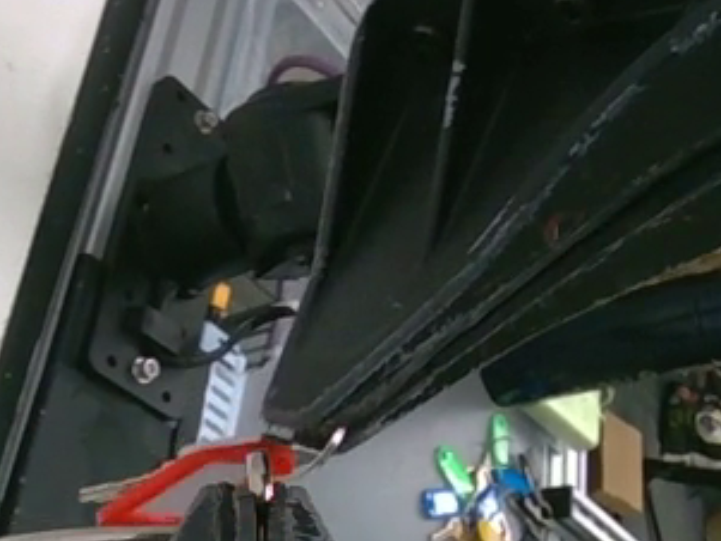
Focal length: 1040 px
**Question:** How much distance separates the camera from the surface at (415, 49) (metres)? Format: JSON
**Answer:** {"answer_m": 0.191}

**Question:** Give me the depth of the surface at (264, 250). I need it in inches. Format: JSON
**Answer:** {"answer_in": 19.5}

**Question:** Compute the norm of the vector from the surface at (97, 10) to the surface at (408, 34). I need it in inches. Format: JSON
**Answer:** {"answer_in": 16.9}

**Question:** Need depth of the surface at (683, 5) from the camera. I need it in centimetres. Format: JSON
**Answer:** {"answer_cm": 16.6}

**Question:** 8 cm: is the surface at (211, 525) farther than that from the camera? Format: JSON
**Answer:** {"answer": true}

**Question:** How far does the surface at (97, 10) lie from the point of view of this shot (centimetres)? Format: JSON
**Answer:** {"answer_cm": 57.9}

